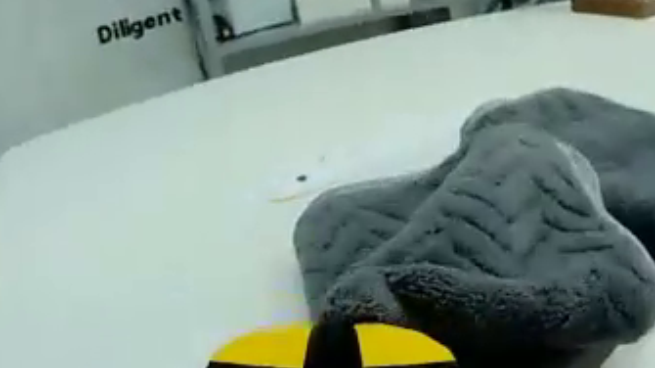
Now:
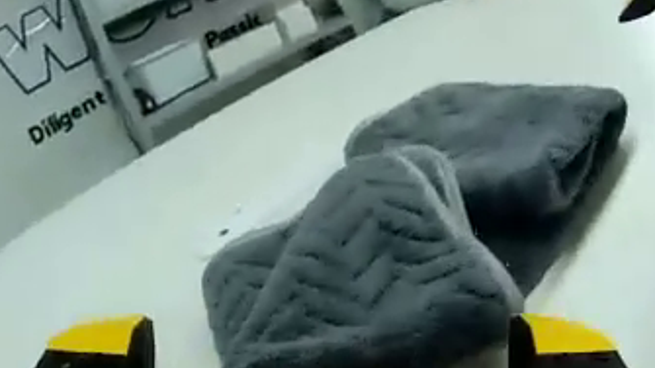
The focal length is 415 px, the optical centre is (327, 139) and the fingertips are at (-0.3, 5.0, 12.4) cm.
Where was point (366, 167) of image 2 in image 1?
[516, 130]
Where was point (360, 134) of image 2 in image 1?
[486, 114]
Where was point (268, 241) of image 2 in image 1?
[396, 191]
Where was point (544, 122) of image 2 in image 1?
out of view
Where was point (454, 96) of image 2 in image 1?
[577, 104]
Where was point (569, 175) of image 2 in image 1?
out of view
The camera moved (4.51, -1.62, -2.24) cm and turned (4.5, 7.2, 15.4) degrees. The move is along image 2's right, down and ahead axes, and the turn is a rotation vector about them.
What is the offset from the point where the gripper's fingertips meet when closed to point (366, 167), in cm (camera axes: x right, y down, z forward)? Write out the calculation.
Match in image 1: (516, 130)
Lens distortion: too large to triangulate
Estimated depth ≈ 23.8 cm
Right of the camera = (x − centre x) × depth ÷ focal length = (366 − 327) × 23.8 ÷ 415 = 2.2 cm
Down from the camera = (y − centre y) × depth ÷ focal length = (167 − 139) × 23.8 ÷ 415 = 1.6 cm
From the fingertips = (right, down, depth) − fingertips = (2.2, 1.6, 23.8) − (-0.3, 5.0, 12.4) = (2.5, -3.4, 11.4) cm
Between the fingers? no
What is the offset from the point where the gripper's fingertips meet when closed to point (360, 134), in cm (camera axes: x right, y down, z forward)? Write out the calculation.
Match in image 1: (486, 114)
Lens distortion: too large to triangulate
Estimated depth ≈ 30.5 cm
Right of the camera = (x − centre x) × depth ÷ focal length = (360 − 327) × 30.5 ÷ 415 = 2.4 cm
Down from the camera = (y − centre y) × depth ÷ focal length = (134 − 139) × 30.5 ÷ 415 = -0.4 cm
From the fingertips = (right, down, depth) − fingertips = (2.4, -0.4, 30.5) − (-0.3, 5.0, 12.4) = (2.7, -5.4, 18.1) cm
Between the fingers? no
